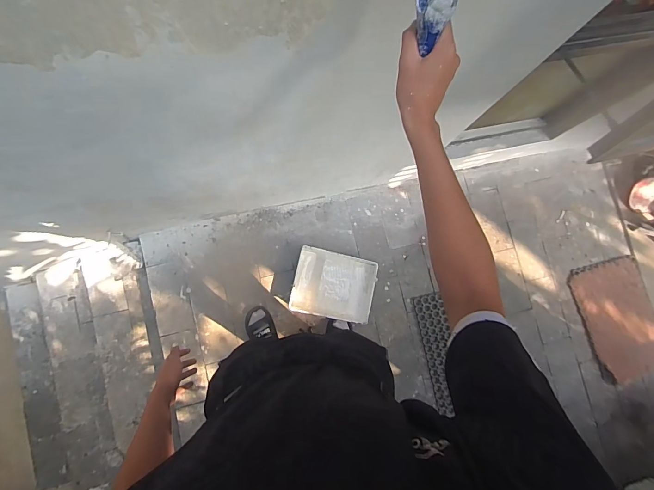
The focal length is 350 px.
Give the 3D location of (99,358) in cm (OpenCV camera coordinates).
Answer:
(-104.1, 52.2, 159.9)

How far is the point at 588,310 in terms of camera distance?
1.765 metres

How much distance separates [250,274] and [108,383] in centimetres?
82.5

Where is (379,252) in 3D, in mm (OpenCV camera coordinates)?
(248, 36, 1636)

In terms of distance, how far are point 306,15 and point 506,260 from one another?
1.603 m

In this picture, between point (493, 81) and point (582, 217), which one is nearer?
point (493, 81)

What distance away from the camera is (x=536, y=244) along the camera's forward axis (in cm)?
177.3

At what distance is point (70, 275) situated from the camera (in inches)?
65.24

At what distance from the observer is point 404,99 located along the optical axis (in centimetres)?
45.7

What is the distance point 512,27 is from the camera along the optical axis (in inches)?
31.88

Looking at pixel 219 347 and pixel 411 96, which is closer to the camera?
pixel 411 96

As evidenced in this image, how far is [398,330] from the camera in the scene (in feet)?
5.349

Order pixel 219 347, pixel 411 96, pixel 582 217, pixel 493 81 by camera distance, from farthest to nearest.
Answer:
1. pixel 582 217
2. pixel 219 347
3. pixel 493 81
4. pixel 411 96

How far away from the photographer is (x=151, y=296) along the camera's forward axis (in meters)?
1.542

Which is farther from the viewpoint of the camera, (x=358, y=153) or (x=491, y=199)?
(x=491, y=199)

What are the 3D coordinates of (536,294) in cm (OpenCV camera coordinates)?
(104.7, 24.8, 174.3)

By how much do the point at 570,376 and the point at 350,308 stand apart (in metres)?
1.180

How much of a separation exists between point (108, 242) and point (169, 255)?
0.255 m

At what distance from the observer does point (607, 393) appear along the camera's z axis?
1.773 m

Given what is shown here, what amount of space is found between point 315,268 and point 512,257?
989 mm

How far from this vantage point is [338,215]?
1.625 meters

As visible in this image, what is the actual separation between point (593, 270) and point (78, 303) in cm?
258.2

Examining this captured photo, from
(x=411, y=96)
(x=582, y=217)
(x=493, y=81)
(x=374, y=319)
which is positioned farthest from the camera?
(x=582, y=217)
